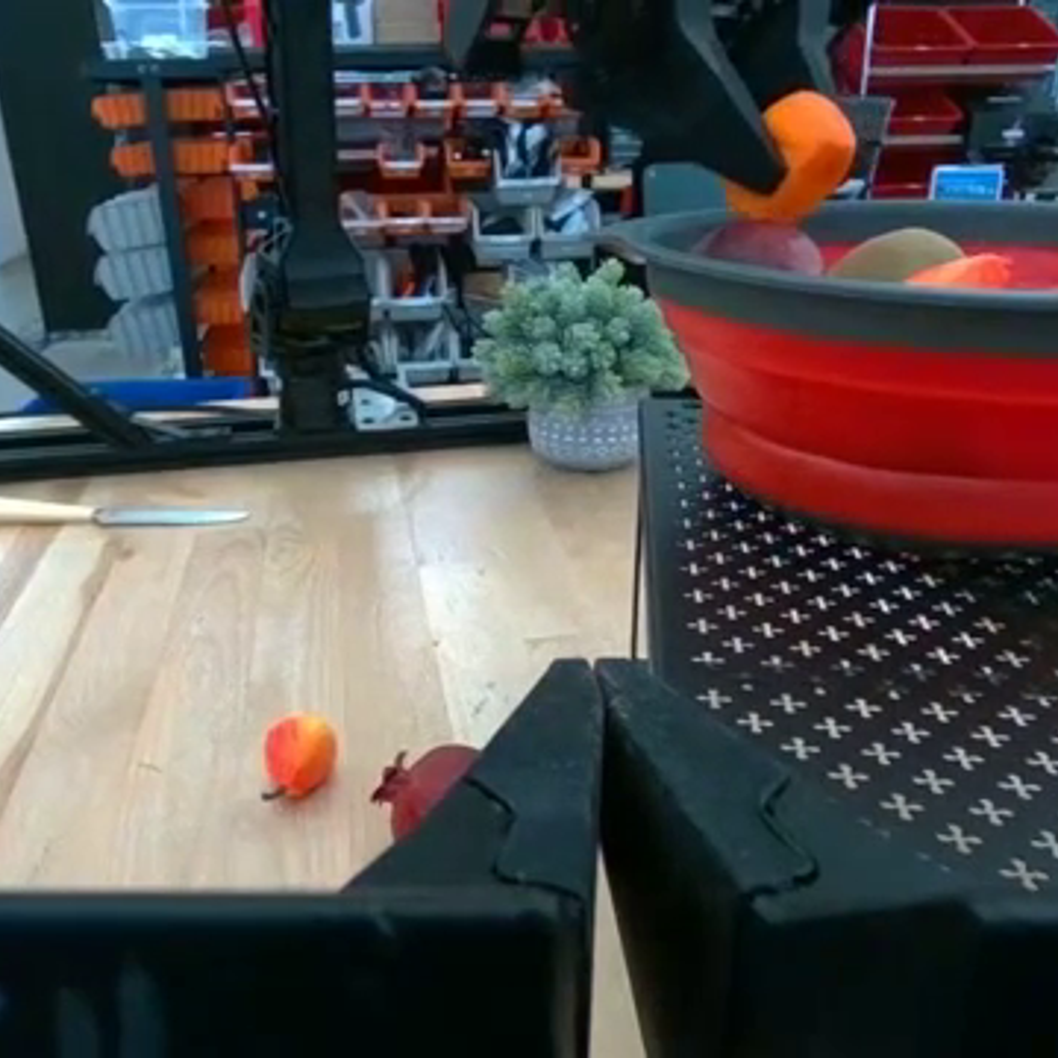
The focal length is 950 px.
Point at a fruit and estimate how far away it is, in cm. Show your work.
Position in the image: (298, 745)
Endpoints: (299, 715), (299, 797)
Apparent size = 797 - 715 = 82 px
Real size ≈ 3.3 cm
Depth = focal length · real size / apparent size = 950 · 3.3 / 82 = 38.2 cm
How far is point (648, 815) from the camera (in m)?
0.078
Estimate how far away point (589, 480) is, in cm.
70.6
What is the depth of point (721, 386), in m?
0.276
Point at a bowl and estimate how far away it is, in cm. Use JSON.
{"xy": [938, 415], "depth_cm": 23.0}
